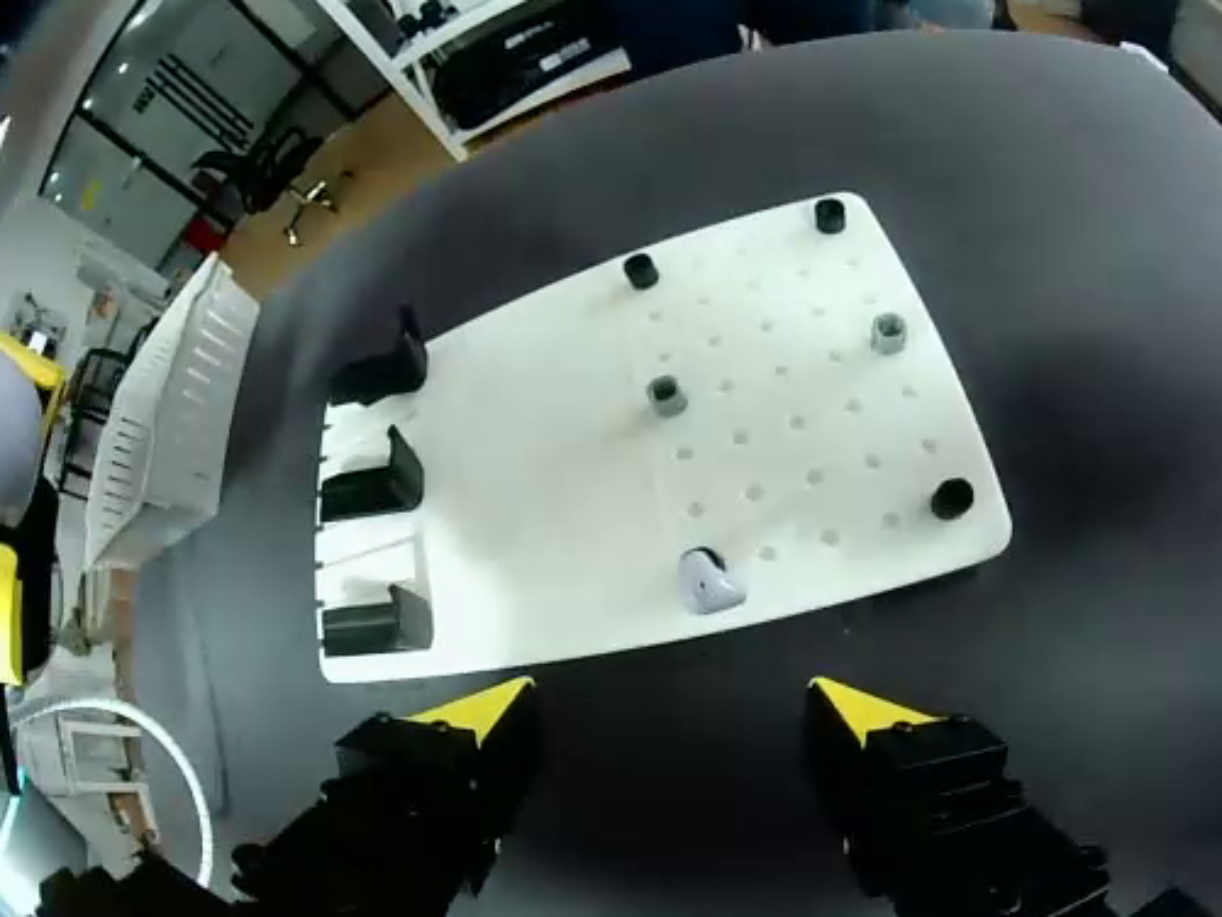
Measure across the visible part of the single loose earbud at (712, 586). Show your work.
Real span ≈ 1.7 cm
Edges: (699, 548), (720, 610)
Span in pixels = √((720 - 699)² + (610 - 548)²) = 65 px
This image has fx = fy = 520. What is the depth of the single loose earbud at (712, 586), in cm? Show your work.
Depth = focal length · real span / span in pixels = 520 · 1.7 / 65 = 13.6 cm
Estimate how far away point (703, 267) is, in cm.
19.3
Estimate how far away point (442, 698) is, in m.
0.186
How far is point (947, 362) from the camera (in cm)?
15.8
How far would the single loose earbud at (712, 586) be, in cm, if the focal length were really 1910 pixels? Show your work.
Depth = focal length · real span / span in pixels = 1910 · 1.7 / 65 = 50.0 cm
